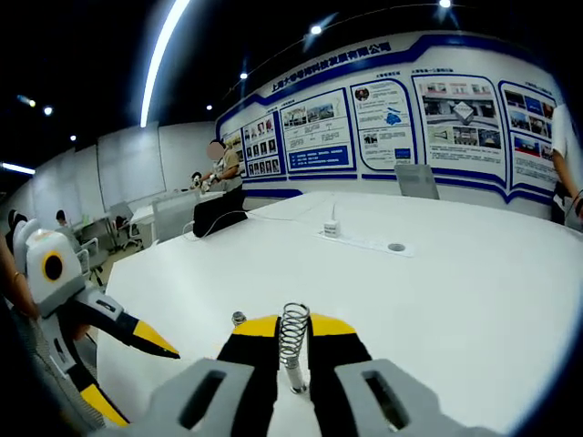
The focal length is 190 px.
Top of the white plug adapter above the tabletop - 1.5 in
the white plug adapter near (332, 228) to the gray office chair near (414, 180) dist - 42.5 in
